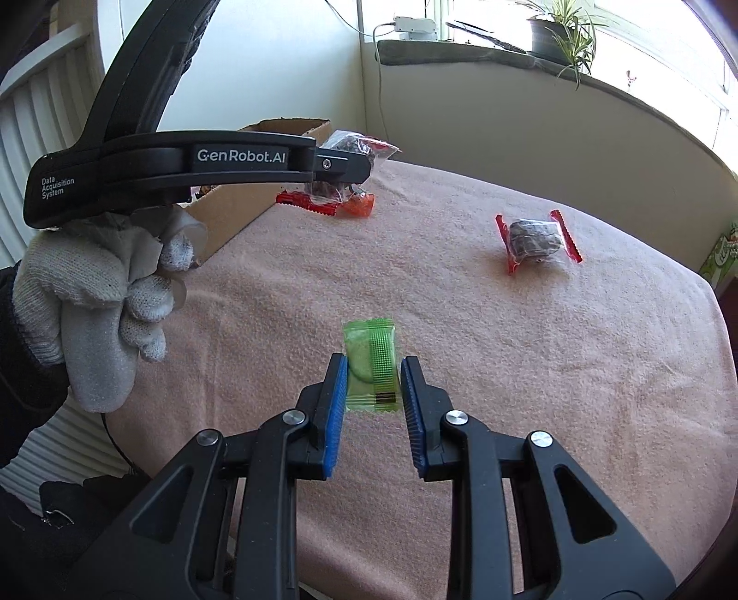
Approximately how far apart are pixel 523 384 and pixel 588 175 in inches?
26.48

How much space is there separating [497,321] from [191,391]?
8.58 inches

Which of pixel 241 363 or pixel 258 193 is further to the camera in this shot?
pixel 258 193

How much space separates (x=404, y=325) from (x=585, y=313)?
149 millimetres

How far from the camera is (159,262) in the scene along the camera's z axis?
0.102 meters

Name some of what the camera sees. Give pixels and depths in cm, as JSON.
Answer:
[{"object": "small green packet", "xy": [371, 363], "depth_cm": 11.9}, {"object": "cardboard box", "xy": [240, 202], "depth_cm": 25.7}]

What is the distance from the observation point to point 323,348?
6.98 inches

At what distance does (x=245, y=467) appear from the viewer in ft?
0.201

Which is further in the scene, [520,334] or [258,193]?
[258,193]

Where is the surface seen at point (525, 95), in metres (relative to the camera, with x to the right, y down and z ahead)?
(0.362, -0.458, 0.475)

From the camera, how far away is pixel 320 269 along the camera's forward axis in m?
0.230

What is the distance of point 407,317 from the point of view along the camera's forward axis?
193 mm

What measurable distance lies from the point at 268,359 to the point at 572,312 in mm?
226

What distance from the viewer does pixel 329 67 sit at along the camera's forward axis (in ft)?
1.738

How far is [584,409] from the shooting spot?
0.423 ft

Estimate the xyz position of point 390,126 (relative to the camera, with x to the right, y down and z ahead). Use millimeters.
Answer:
(58, -469, 712)

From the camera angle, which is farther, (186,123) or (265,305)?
(186,123)

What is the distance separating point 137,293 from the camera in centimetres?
9.4
